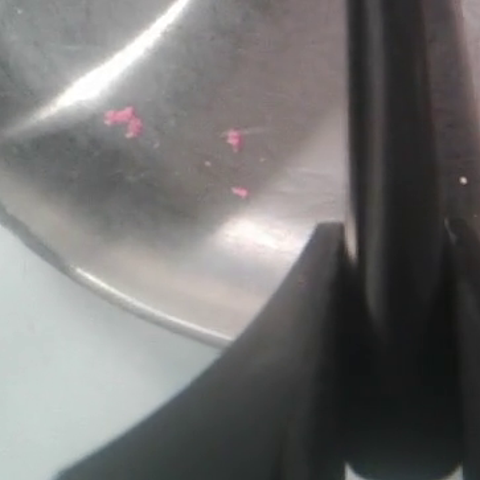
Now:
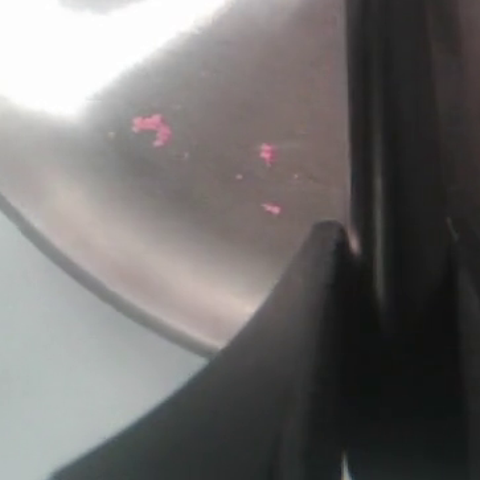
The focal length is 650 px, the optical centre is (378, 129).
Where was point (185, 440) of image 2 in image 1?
on the gripper
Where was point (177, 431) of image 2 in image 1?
on the gripper
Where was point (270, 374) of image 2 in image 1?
on the gripper
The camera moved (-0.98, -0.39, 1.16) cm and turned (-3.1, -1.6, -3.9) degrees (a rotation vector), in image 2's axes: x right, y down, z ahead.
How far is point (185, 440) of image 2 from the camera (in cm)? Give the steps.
In image 1: it moves with the camera, so can't triangulate
Estimated depth ≈ 6.8 cm
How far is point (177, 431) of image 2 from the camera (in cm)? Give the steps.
In image 1: it moves with the camera, so can't triangulate
Estimated depth ≈ 7.0 cm
